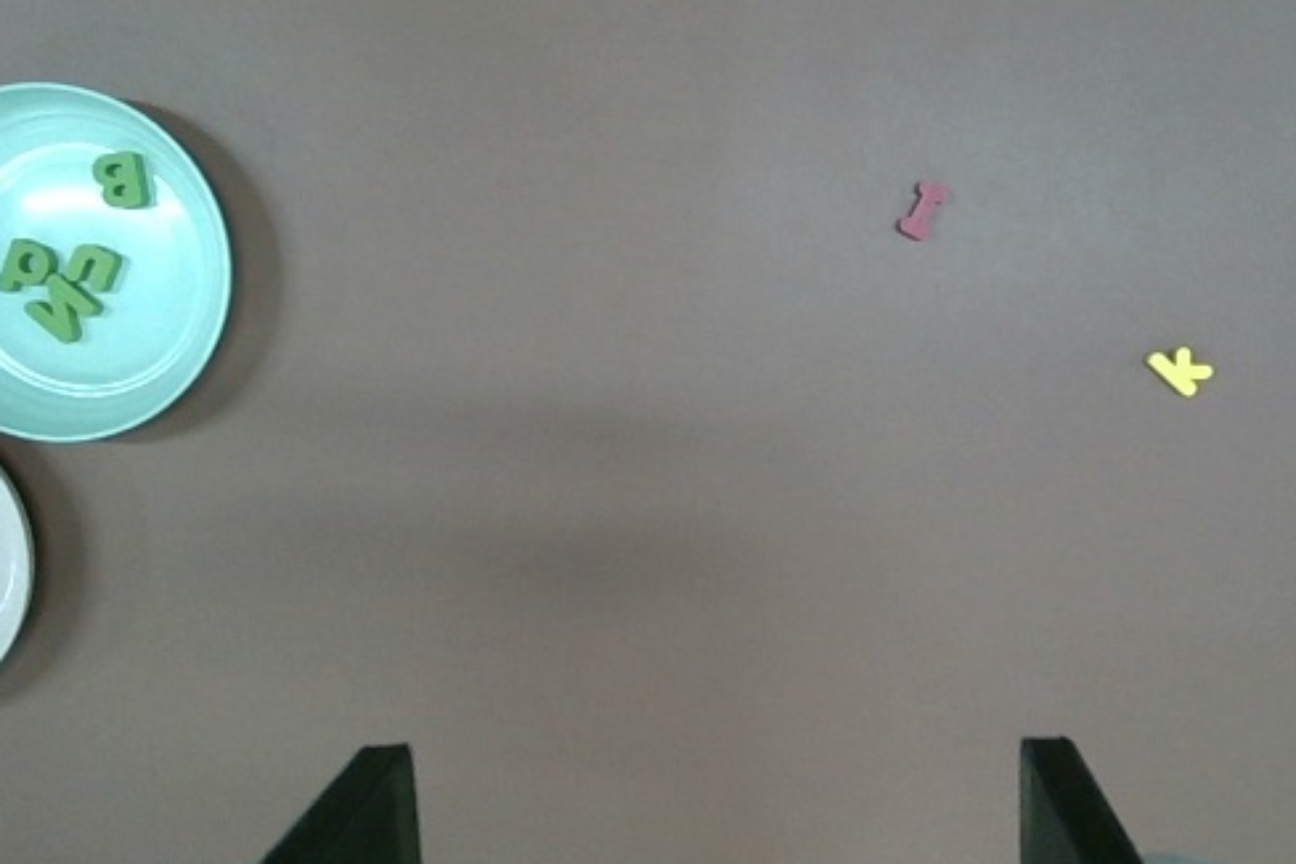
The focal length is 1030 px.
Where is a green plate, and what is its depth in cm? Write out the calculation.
Pixel: (128, 337)
Opposite edges: (83, 91), (83, 438)
Size in the image = 438 - 91 = 347 px
True size ~ 19.3 cm
Depth = focal length * true size / size in the image = 1030 * 19.3 / 347 = 57.3 cm
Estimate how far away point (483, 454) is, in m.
0.601
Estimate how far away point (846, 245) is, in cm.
59.1
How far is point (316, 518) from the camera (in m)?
0.604
